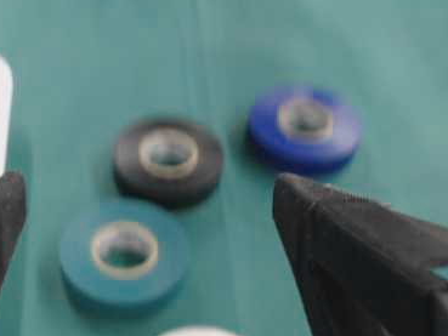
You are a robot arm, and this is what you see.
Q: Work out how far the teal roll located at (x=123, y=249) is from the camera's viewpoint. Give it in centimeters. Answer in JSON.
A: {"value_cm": 45.1}
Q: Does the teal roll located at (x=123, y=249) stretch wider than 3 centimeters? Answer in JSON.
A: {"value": true}
